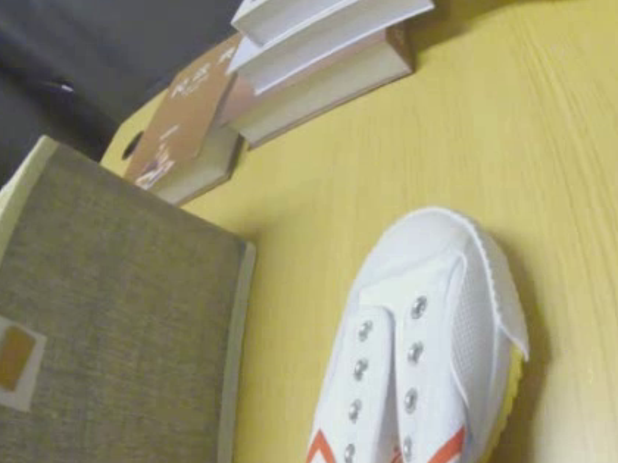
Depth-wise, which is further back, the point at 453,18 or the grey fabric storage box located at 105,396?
The point at 453,18 sits farther back.
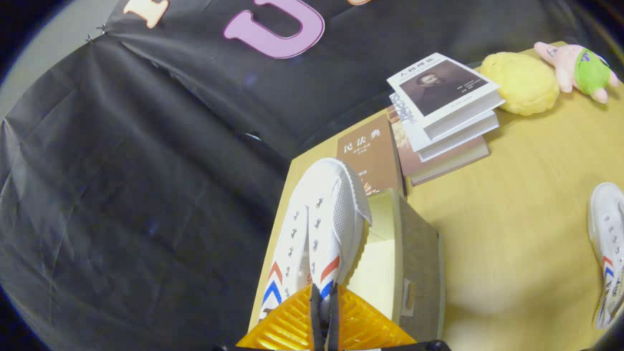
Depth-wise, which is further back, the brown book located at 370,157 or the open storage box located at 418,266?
The brown book sits farther back.
